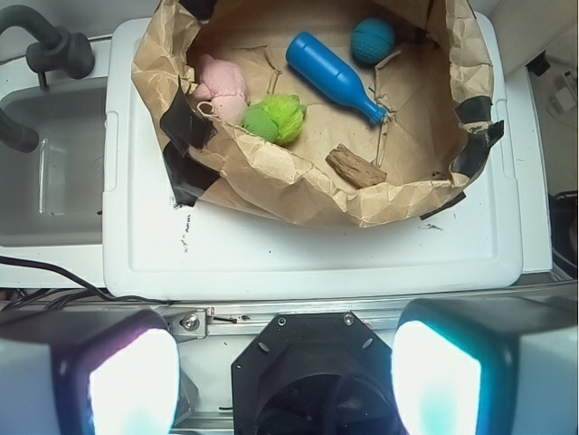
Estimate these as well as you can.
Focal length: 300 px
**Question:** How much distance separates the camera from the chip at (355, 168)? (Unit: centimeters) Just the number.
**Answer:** 27.9

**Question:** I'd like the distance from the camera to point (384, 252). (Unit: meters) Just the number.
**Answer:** 0.290

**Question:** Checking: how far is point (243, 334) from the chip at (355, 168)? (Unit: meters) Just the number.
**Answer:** 0.195

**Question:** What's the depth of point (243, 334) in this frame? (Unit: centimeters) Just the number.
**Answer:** 29.5

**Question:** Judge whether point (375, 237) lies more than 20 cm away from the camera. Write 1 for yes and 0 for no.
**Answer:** 1

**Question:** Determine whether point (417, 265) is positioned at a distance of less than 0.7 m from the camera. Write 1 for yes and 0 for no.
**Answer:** 1

